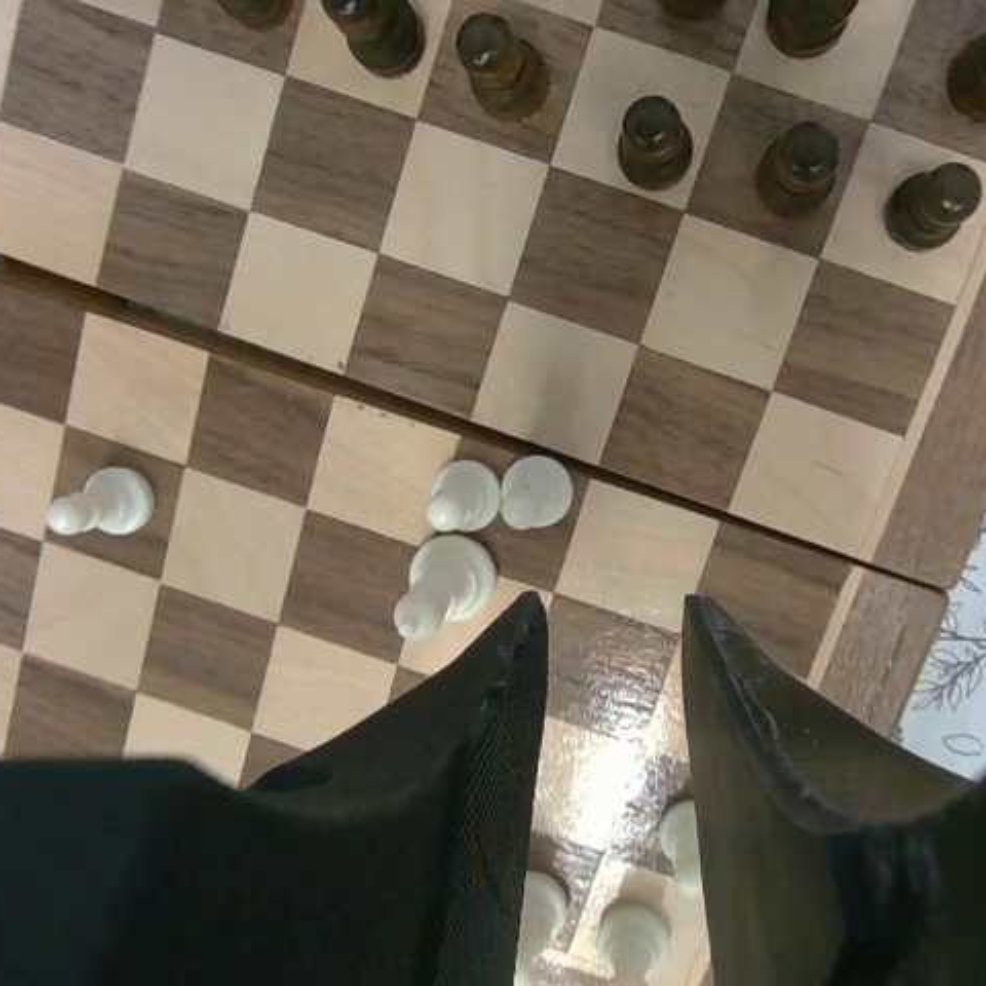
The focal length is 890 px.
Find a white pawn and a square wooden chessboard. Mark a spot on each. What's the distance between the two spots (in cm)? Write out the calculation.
White pawn: at (114, 504), depth ≈ 20.3 cm
Square wooden chessboard: at (783, 368), depth ≈ 19.4 cm
Gap in the image plane ≈ 15.5 cm
Depth gap = 20.3 - 19.4 = 0.9 cm
Distance = sqrt(gap in the image plane^2 + depth gap^2) = sqrt(15.5^2 + 0.9^2) = 15.5 cm
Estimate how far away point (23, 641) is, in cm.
22.0
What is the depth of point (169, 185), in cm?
19.7
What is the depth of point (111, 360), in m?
0.205
